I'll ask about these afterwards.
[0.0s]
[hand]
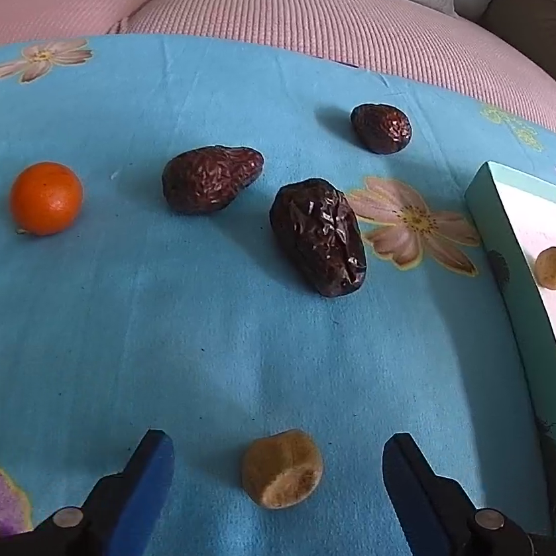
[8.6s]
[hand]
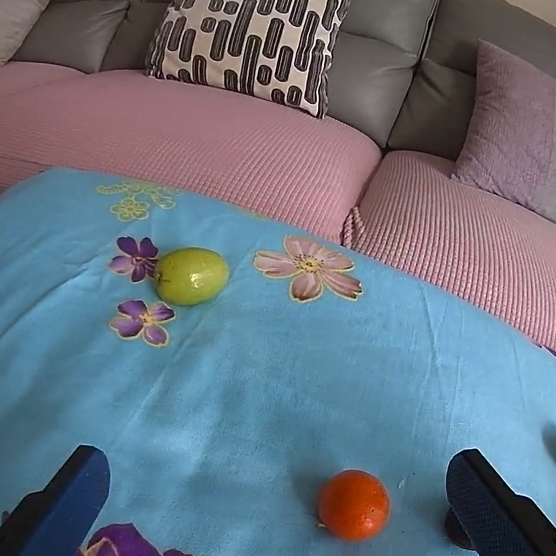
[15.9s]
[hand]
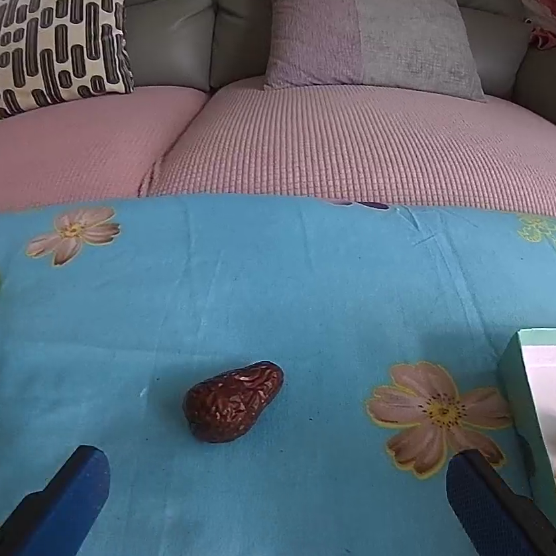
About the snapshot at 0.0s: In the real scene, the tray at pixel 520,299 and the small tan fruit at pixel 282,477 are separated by 14.4 cm, point to point.
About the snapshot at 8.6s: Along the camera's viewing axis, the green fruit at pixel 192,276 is 25.5 cm out.
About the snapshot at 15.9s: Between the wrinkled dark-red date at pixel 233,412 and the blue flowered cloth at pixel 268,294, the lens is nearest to the wrinkled dark-red date.
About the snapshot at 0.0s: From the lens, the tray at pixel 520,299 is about 17.3 cm away.
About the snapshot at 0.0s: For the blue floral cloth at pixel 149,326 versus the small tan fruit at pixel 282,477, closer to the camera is the small tan fruit.
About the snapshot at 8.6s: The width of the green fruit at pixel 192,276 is 5.0 cm.
